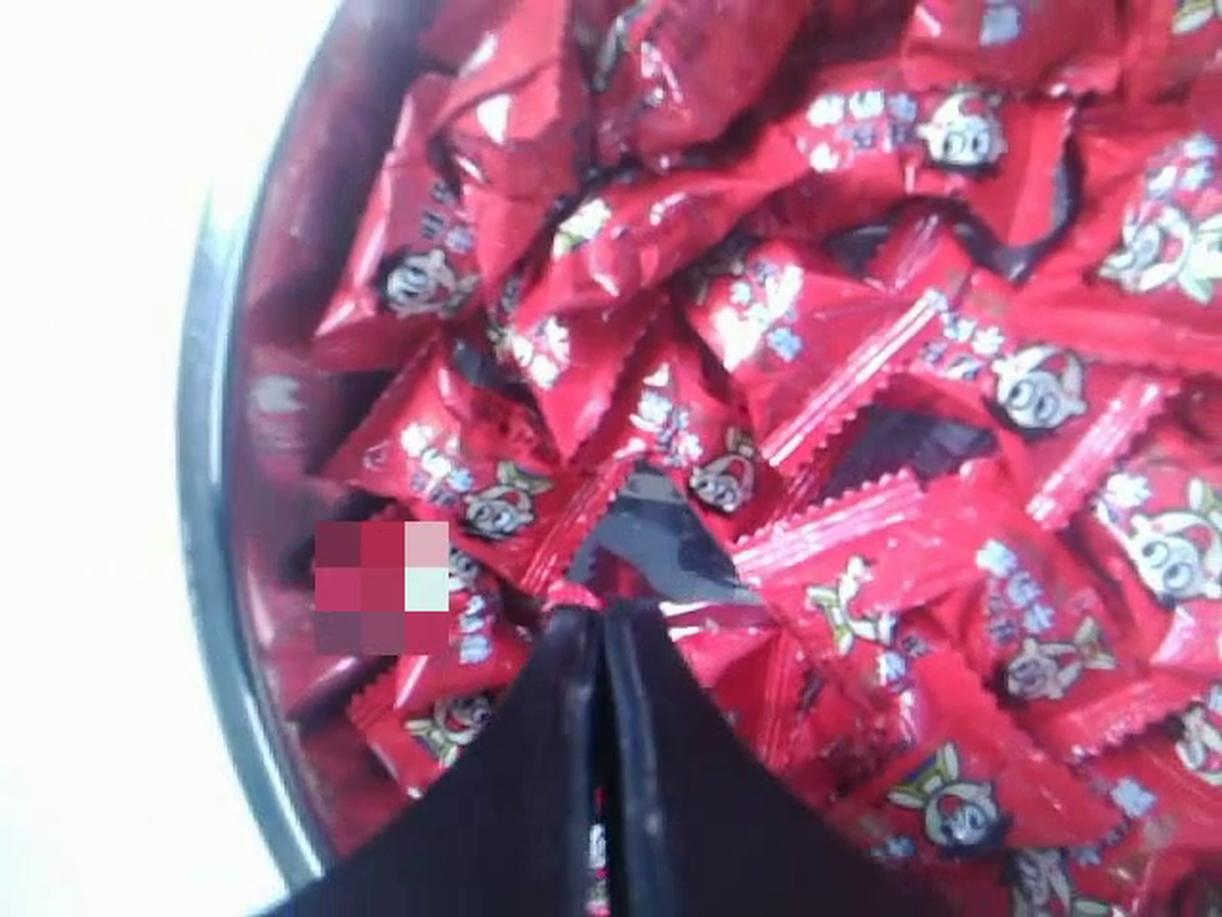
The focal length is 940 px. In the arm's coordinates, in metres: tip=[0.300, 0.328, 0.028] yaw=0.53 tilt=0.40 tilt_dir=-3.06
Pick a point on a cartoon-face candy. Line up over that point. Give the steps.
Cartoon-face candy: pixel (499, 511)
Where the gripper would land: (685, 571)
Gap right in the picture ≈ -0.029 m
Gap up in the picture ≈ 0.010 m
Picture right, in the arm's axes = (cos(yaw), sin(yaw)) = (cos(0.53), sin(0.53)) = (0.863, 0.506)
Picture up, in the arm's axes = (-sin(yaw), cos(yaw)) = (-0.506, 0.863)
Move = gap right · picture right + gap up · picture up = -0.029 · (0.863, 0.506) + 0.010 · (-0.506, 0.863) = (-0.030, -0.006) m
Goal = tip + move = (0.300, 0.328) + (-0.030, -0.006) = (0.270, 0.322) m
Distance to move = √((-0.030)² + (-0.006)²) = 0.031 m
Already lined up (within 0.02 m)? 0.031 ≥ 0.02, so no
